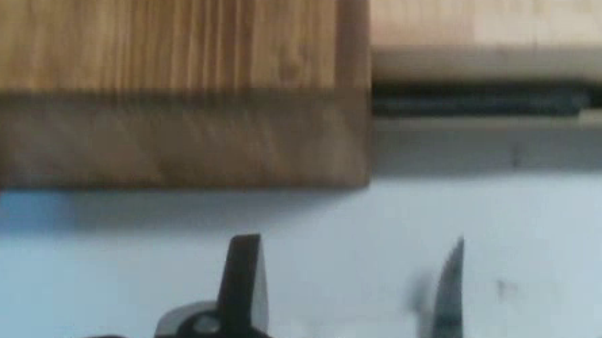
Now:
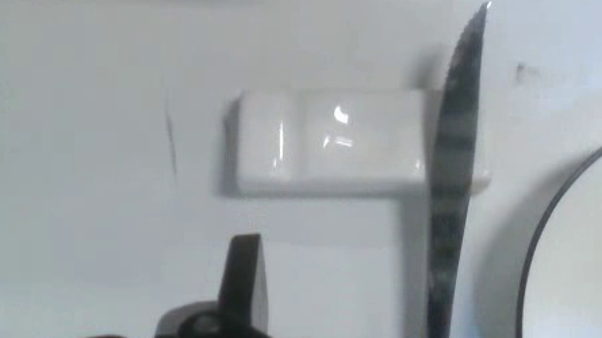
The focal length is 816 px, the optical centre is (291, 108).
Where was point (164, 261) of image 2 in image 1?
out of view
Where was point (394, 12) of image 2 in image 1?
[389, 243]
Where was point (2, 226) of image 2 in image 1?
out of view
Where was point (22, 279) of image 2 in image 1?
out of view
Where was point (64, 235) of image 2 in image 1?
out of view
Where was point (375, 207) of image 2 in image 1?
out of view
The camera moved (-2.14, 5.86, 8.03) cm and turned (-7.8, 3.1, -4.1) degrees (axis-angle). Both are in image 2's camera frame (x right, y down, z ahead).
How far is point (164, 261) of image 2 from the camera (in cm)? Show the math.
Match in image 1: out of view, so can't triangulate
Depth by eye ≈ 34.0 cm
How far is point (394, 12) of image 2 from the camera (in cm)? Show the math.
Match in image 1: (389, 243)
Lens distortion: small
Without the rotation = (389, 243) rotated by (7.8, -3.1, 4.1) degrees = (338, 135)
Parallax in y = 135 - 12 = 123 px
Pixels from centre = 135 - 108 = 27 px
Depth = (focal length · move down - pixels from centre · move ahead) / parallax = (816 · 5.86 - 27 · 8.03) / 123 = (4781.76 - 216.81) / 123 = 4564.95 / 123 = 37.1 cm
